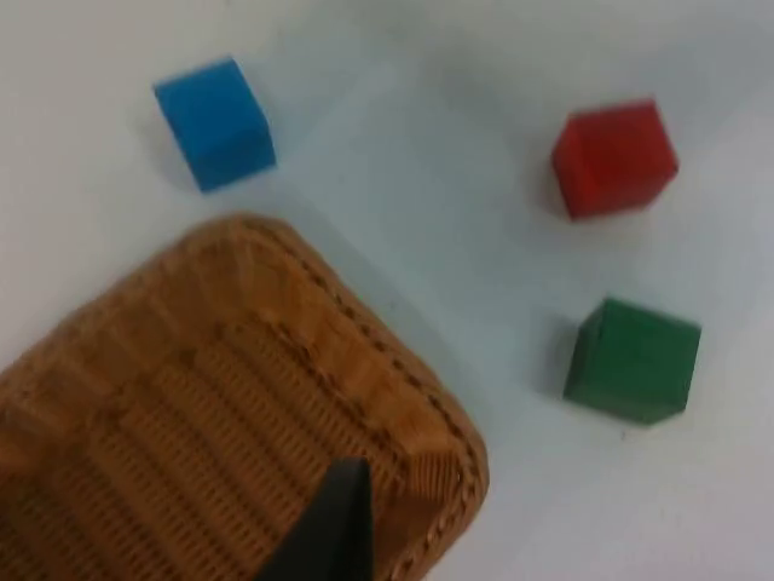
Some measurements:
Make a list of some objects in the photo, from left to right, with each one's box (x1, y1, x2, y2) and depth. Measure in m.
1. brown wicker basket: [0, 215, 489, 581]; 0.389 m
2. blue cube: [155, 58, 276, 192]; 0.405 m
3. red cube: [553, 99, 678, 219]; 0.408 m
4. green cube: [564, 298, 700, 425]; 0.369 m

